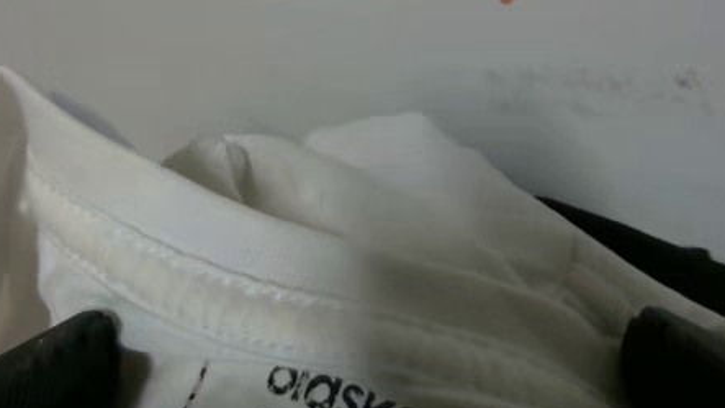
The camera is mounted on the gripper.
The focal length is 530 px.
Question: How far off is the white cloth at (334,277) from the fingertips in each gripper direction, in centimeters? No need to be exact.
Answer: 1 cm left, 1 cm up, 0 cm forward

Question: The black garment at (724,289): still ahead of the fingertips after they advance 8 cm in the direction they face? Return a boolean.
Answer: false

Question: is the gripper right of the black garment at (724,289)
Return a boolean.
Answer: false

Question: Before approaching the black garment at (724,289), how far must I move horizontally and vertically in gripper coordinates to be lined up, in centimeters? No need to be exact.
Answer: 11 cm right, 4 cm down

